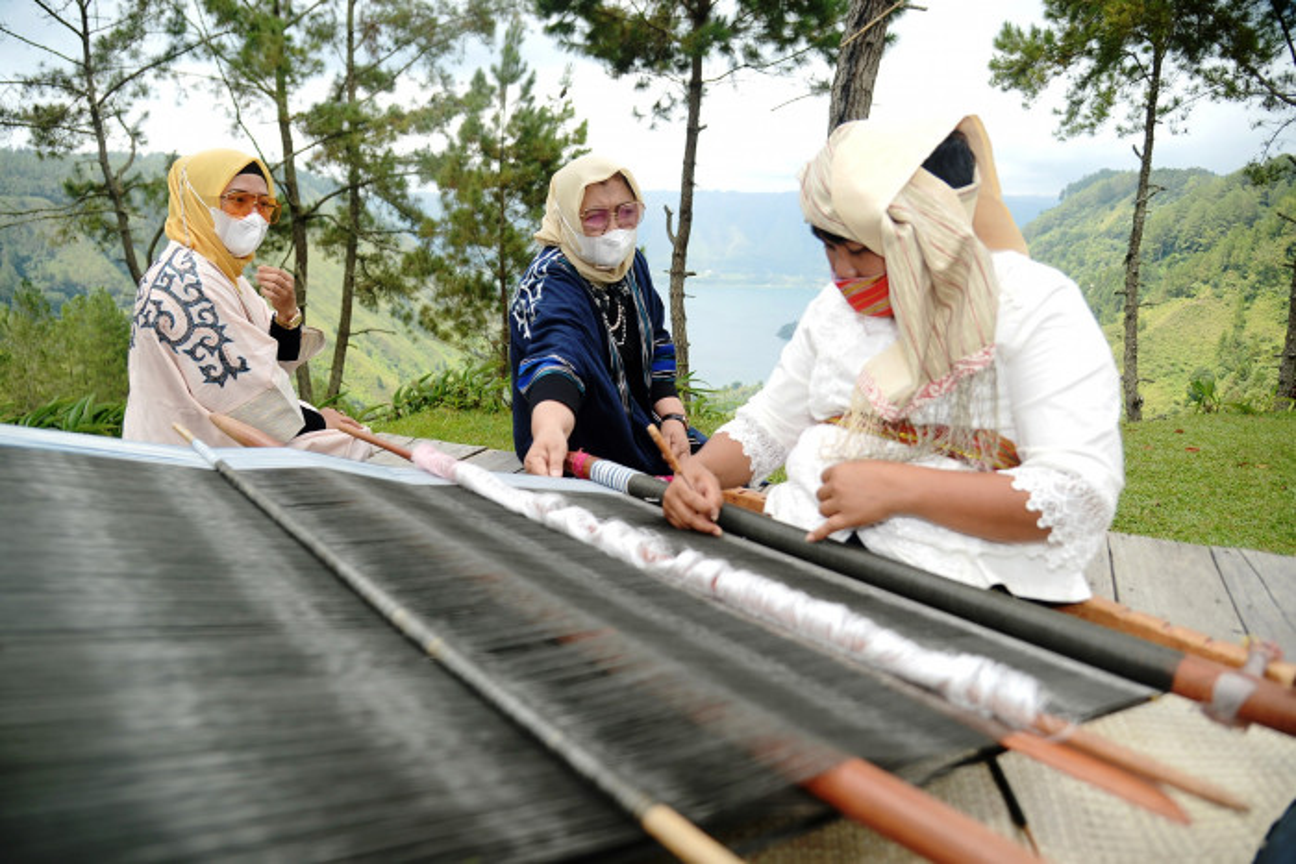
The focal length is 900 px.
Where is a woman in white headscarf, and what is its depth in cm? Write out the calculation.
Pixel: (930, 380)
Opposite edges: (874, 121), (974, 583)
Apparent span = √((974 − 874)² + (583 − 121)²) = 473 px
Real span ≈ 78.2 cm
Depth = focal length × real span ÷ apparent span = 900 × 78.2 ÷ 473 = 148.8 cm
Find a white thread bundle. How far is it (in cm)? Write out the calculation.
Pixel: (769, 600)
Opposite edges: (413, 456), (1041, 711)
Apparent span = √((1041 − 413)² + (711 − 456)²) = 678 px
Real span ≈ 84.9 cm
Depth = focal length × real span ÷ apparent span = 900 × 84.9 ÷ 678 = 112.7 cm
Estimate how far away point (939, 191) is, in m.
1.437
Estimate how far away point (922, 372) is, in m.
1.502
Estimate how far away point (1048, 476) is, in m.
1.403
